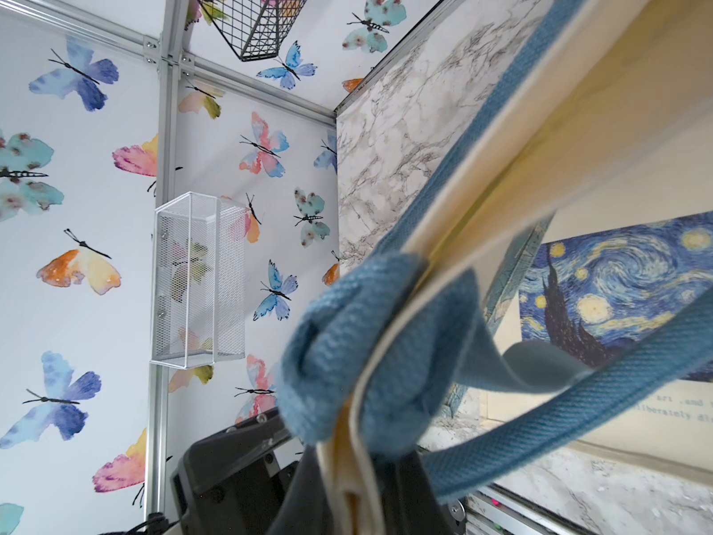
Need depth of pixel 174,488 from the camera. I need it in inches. 6.0 inches
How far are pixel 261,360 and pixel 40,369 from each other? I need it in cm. 37.6 centimeters
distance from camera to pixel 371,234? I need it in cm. 66.4 centimeters
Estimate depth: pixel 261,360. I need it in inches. 27.8 inches
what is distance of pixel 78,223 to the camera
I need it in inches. 20.9 inches
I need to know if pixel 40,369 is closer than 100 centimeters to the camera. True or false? True
